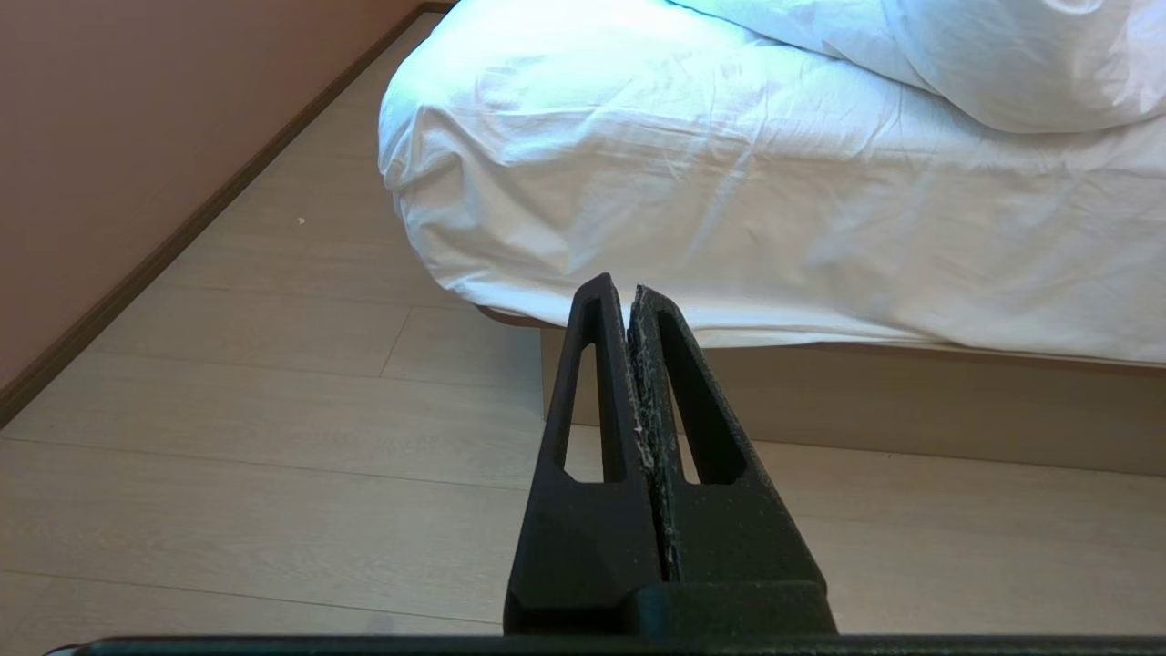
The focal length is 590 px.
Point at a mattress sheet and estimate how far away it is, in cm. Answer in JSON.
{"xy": [621, 139], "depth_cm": 58.7}
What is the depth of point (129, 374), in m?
1.024
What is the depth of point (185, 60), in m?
1.239
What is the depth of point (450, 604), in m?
0.750
